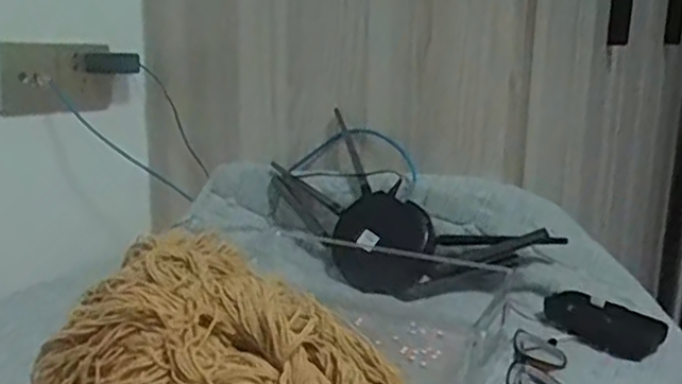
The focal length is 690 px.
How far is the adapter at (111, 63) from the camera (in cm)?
100.0
